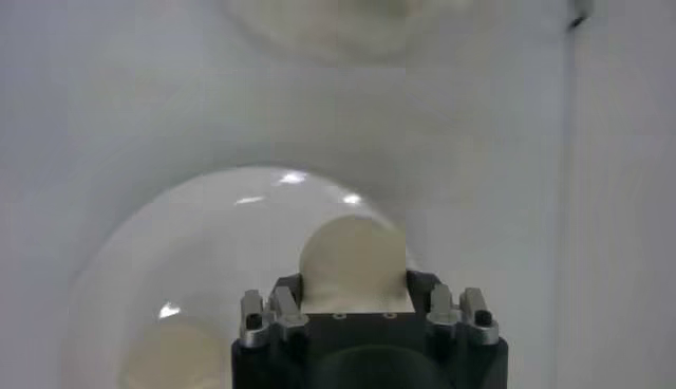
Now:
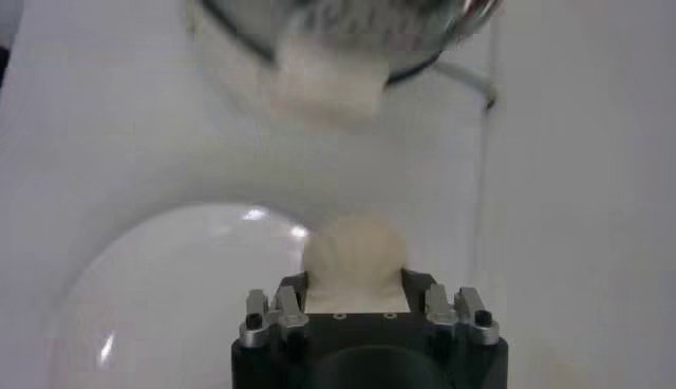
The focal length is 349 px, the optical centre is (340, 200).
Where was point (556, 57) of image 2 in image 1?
out of view
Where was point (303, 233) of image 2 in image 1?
[356, 199]
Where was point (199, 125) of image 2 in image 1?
[215, 69]
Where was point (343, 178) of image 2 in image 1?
[399, 126]
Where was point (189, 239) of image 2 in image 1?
[216, 213]
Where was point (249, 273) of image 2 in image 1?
[292, 251]
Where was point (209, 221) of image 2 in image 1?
[238, 190]
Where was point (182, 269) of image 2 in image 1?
[210, 250]
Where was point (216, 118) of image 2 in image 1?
[235, 60]
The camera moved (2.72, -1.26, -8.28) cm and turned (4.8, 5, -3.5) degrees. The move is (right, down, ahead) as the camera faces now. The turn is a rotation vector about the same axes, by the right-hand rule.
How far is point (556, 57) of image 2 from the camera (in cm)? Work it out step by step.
Match in image 1: out of view, so can't triangulate
Depth ≈ 51.5 cm
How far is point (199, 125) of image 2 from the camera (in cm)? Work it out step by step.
Match in image 1: (215, 69)
Lens distortion: small
Without the rotation = (215, 69) rotated by (-4.8, -5, 3.5) degrees = (191, 89)
Parallax in y = 89 - 125 = -36 px
Pixels from centre = 89 - 200 = -111 px
Depth = (focal length × move down - pixels from centre × move ahead) / parallax = (349 × (-1.26) - (-111) × (-8.28)) / (-36) = (-439.74 - 919.08) / (-36) = -1358.82 / (-36) = 37.7 cm
